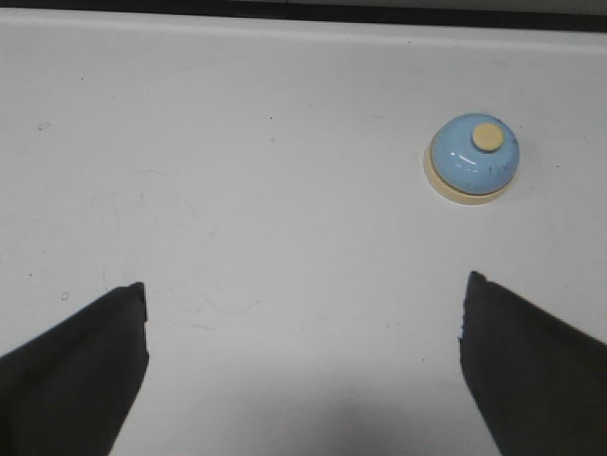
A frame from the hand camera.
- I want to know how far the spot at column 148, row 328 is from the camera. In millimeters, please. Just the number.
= 310
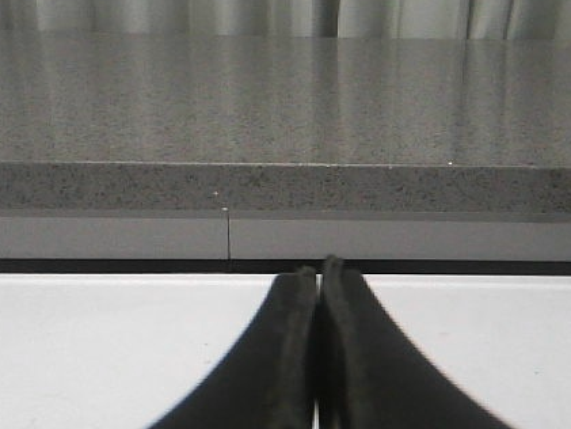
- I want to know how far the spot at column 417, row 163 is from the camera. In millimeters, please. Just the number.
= 506
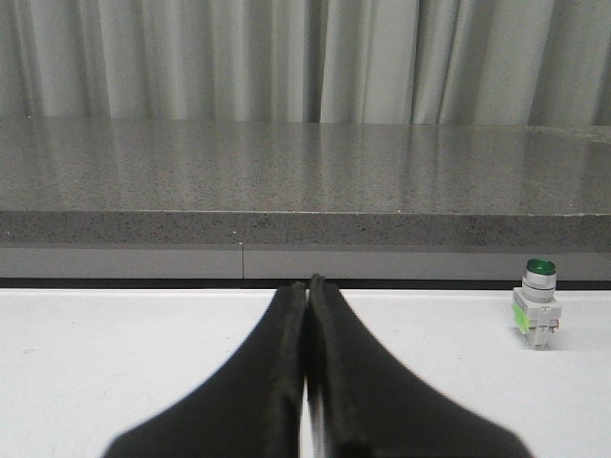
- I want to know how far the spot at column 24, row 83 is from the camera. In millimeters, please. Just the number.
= 1100
